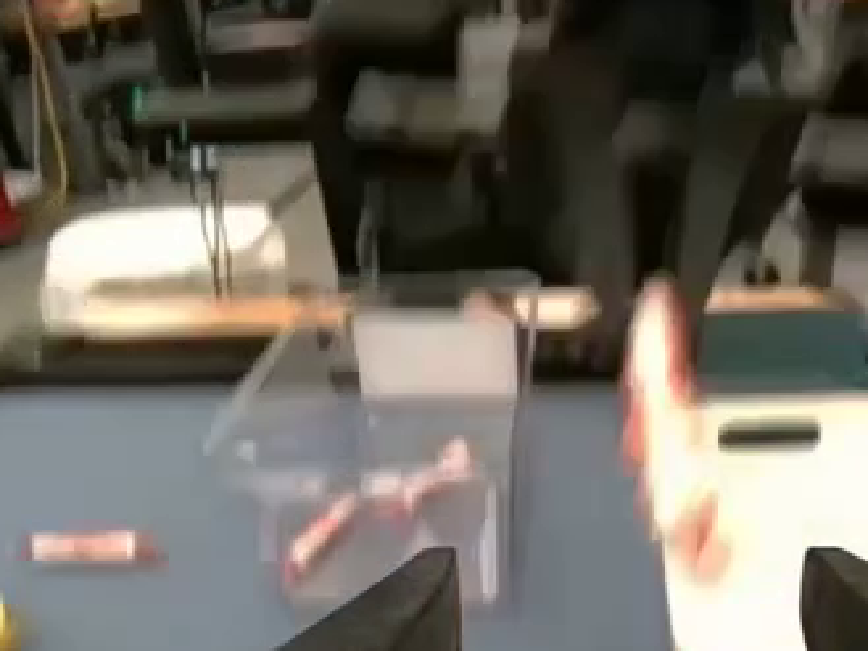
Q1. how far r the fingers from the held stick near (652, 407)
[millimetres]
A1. Measured at the fingertips, my distance to the held stick near (652, 407) is 88 mm.

